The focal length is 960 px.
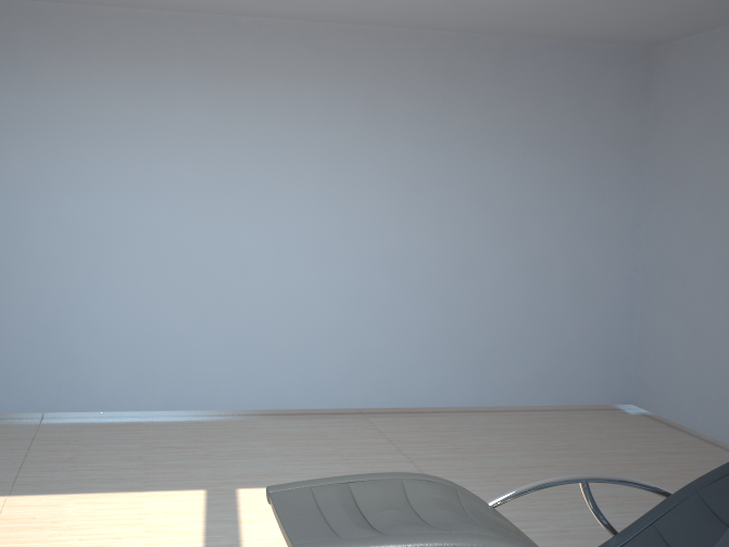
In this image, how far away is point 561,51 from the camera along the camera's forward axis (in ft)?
25.0

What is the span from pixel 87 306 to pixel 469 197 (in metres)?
3.01

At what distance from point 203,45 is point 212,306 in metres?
1.89

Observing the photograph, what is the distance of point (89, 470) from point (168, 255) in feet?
6.36

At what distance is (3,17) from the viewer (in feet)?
21.9

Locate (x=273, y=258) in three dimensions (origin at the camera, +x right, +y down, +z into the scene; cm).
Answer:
(-69, -11, 723)

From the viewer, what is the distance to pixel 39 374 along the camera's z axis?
22.6 feet

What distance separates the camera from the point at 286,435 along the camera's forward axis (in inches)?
262

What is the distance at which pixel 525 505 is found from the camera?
525 centimetres

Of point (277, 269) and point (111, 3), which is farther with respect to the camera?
point (277, 269)

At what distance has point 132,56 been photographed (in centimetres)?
690

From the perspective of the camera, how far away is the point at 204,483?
5443mm

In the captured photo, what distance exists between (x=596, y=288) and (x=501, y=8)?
8.24ft

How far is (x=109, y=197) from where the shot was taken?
6.93m

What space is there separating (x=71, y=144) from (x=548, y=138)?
142 inches

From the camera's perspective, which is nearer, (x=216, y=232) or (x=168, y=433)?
(x=168, y=433)

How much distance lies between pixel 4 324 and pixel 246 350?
1.74 metres

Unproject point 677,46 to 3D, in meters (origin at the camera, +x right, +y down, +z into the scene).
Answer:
(2.39, -1.73, 7.50)

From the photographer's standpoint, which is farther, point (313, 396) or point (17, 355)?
point (313, 396)

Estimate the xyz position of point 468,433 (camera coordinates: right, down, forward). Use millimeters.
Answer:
(753, 1154, 6926)

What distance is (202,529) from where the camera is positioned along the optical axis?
4.67 m
